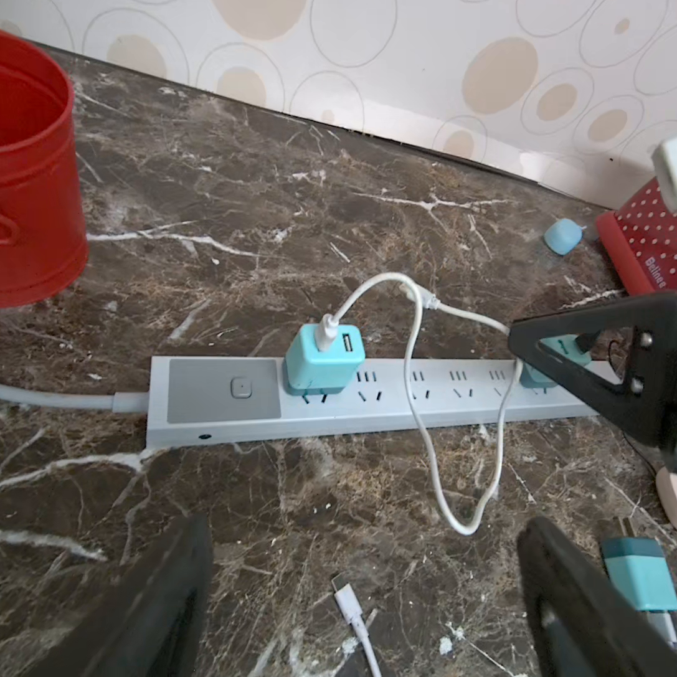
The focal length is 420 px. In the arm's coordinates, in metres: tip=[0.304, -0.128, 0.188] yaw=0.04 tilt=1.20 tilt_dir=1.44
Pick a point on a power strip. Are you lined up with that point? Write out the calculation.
Power strip: pixel (218, 400)
Spot straight below the gripper: (228, 617)
Error right in the picture ≈ -0.030 m
Error up in the picture ≈ 0.097 m
Picture right, in the arm's axes = (cos(yaw), sin(yaw)) = (cos(0.04), sin(0.04)) = (0.999, 0.040)
Picture up, in the arm's axes = (-sin(yaw), cos(yaw)) = (-0.040, 0.999)
Move = error right * picture right + error up * picture up = -0.030 * (0.999, 0.040) + 0.097 * (-0.040, 0.999) = (-0.034, 0.096) m
Target = tip + move = (0.304, -0.128) + (-0.034, 0.096) = (0.270, -0.032) m
Distance to move = sqrt((-0.034)^2 + 0.096^2) = 0.102 m
Lined up (within 0.02 m)? 0.102 >= 0.02, so no
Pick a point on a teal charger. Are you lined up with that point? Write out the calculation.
Teal charger: pixel (318, 372)
Spot straight below the gripper: (228, 617)
Error right in the picture ≈ 0.020 m
Error up in the picture ≈ 0.108 m
Picture right, in the arm's axes = (cos(yaw), sin(yaw)) = (cos(0.04), sin(0.04)) = (0.999, 0.040)
Picture up, in the arm's axes = (-sin(yaw), cos(yaw)) = (-0.040, 0.999)
Move = error right * picture right + error up * picture up = 0.020 * (0.999, 0.040) + 0.108 * (-0.040, 0.999) = (0.016, 0.109) m
Target = tip + move = (0.304, -0.128) + (0.016, 0.109) = (0.320, -0.019) m
Distance to move = sqrt(0.016^2 + 0.109^2) = 0.110 m
Lined up (within 0.02 m)? 0.110 >= 0.02, so no
